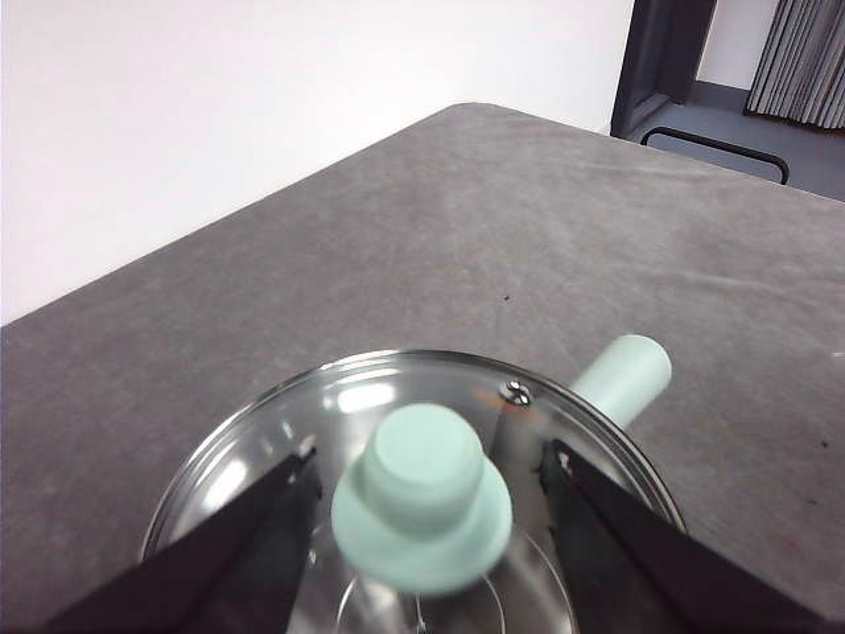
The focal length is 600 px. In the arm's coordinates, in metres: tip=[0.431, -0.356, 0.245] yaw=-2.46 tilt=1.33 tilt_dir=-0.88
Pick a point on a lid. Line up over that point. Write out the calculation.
Lid: at (420, 495)
Where the gripper would land: (443, 590)
Gap right in the picture ≈ -0.004 m
Gap up in the picture ≈ 0.012 m
Picture right, in the arm's axes = (cos(yaw), sin(yaw)) = (cos(-2.46), sin(-2.46)) = (-0.777, -0.630)
Picture up, in the arm's axes = (-sin(yaw), cos(yaw)) = (0.630, -0.777)
Move = gap right * picture right + gap up * picture up = -0.004 * (-0.777, -0.630) + 0.012 * (0.630, -0.777) = (0.011, -0.007) m
New position = tip + move = (0.431, -0.356) + (0.011, -0.007) = (0.442, -0.363) m
Distance to move = sqrt(0.011^2 + (-0.007)^2) = 0.013 m
Already lined up (within 0.02 m)? 0.013 < 0.02, so yes
